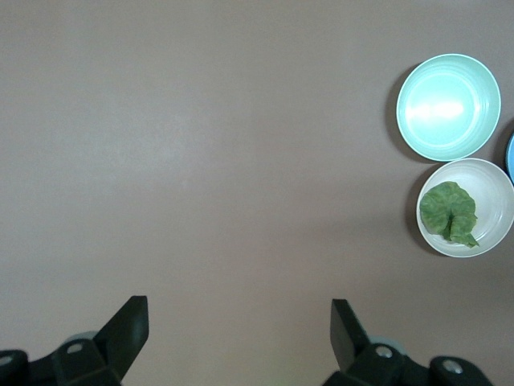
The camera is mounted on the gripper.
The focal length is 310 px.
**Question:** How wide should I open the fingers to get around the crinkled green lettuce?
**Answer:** Roughly 4.0 inches.

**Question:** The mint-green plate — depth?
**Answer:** Roughly 23.7 inches.

